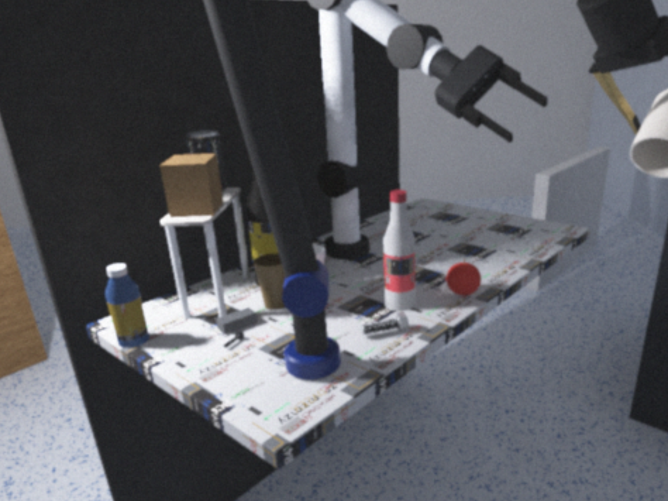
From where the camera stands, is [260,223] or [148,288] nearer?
[260,223]

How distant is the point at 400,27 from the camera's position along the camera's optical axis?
109.2cm

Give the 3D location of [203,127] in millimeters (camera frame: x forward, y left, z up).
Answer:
(1279, 300, 283)

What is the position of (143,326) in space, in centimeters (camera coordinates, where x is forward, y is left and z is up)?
(97.6, 34.0, -13.8)

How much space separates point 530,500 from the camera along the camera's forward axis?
1503mm

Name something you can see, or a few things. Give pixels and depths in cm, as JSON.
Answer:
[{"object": "block", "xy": [237, 321], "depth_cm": 100.0}, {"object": "bolt", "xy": [384, 326], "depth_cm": 94.4}, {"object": "cup", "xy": [271, 280], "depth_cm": 104.4}]

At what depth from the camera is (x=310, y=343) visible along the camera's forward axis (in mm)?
831

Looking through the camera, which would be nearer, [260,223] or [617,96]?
[617,96]

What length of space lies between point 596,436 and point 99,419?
1530 mm

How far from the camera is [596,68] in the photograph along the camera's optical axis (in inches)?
28.57

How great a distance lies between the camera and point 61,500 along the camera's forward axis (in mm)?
1664

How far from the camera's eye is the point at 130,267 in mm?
1218

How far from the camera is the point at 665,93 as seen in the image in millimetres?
746

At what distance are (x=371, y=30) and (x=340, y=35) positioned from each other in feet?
0.221

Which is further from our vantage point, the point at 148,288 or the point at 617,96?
the point at 148,288

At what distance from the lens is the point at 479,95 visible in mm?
1042

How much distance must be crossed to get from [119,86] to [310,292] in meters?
0.651

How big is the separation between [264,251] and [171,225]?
0.225 metres
